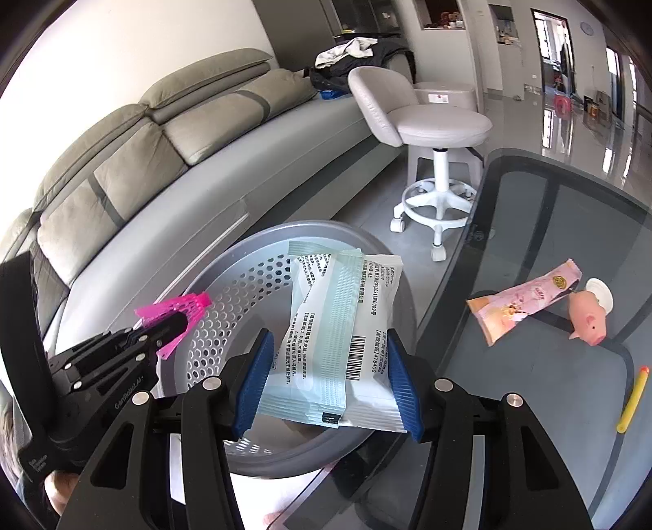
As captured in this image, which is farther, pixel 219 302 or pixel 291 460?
pixel 219 302

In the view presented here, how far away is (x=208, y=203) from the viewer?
453 millimetres

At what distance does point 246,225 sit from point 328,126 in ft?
1.21

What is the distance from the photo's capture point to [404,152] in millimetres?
1045

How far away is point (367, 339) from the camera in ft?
0.34

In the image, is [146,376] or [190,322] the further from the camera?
[190,322]

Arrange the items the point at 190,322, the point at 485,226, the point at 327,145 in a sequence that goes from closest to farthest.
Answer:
the point at 190,322
the point at 485,226
the point at 327,145

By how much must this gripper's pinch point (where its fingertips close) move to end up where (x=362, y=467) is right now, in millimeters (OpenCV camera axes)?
(24, 95, 7)

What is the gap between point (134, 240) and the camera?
1.500 ft

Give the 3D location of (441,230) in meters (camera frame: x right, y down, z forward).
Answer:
(0.351, -0.145, 0.700)

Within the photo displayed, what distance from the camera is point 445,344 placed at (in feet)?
0.58

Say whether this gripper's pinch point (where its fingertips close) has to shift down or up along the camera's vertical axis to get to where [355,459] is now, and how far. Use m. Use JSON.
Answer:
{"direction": "down", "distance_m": 0.090}

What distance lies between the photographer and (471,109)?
65.4 cm

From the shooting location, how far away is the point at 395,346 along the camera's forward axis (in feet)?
0.32

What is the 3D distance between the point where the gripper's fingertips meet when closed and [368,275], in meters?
0.04

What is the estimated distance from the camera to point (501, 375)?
14.4 cm

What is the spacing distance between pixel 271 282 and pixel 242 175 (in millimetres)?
299

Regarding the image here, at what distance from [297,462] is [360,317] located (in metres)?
0.10

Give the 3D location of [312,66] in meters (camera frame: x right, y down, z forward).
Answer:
(-0.066, -0.951, 0.824)

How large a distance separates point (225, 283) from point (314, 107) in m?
0.84

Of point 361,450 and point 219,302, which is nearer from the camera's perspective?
point 361,450

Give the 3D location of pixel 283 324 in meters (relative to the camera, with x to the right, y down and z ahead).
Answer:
(-0.066, 0.069, 0.367)

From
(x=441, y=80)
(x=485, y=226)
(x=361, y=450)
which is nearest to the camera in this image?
(x=361, y=450)

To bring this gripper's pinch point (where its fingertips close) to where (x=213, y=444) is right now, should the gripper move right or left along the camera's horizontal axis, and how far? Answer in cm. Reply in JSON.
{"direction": "left", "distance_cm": 3.0}

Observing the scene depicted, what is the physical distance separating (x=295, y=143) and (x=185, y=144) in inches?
23.01

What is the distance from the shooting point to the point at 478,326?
0.573 ft

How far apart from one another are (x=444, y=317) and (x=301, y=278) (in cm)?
12.8
